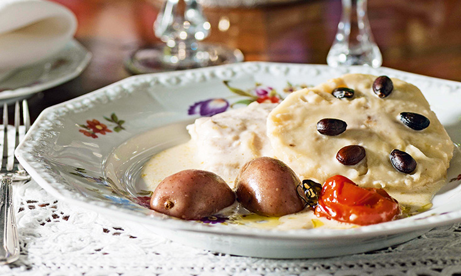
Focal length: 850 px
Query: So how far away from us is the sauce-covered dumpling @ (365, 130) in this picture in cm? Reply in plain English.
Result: The depth is 42.1 centimeters.
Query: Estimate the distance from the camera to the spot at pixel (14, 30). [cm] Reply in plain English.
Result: Around 59.2 centimeters.
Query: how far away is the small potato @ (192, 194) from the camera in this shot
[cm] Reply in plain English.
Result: Roughly 37.3 centimeters.
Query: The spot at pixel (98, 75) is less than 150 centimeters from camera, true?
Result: yep
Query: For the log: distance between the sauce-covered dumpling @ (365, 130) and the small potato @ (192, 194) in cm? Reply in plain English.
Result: Around 10.1 centimeters.
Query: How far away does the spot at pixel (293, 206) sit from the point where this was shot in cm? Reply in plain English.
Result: 38.2 centimeters.
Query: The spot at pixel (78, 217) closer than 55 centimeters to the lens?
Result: yep
